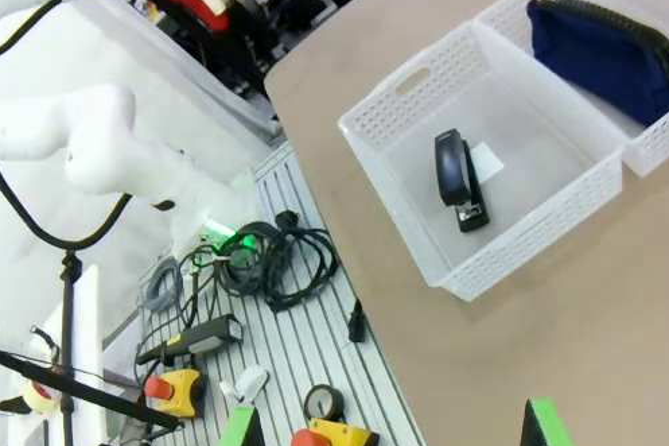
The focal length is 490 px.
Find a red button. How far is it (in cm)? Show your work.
Position in the image: (304, 445)
Edges: (291, 443), (330, 443)
Span in the image = 330 - 291 = 39 px
Real span: about 4.8 cm
Depth = focal length * real span / span in the image = 490 * 4.8 / 39 = 60.3 cm
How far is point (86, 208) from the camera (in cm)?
176.4
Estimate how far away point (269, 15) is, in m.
3.275
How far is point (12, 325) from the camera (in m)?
1.685
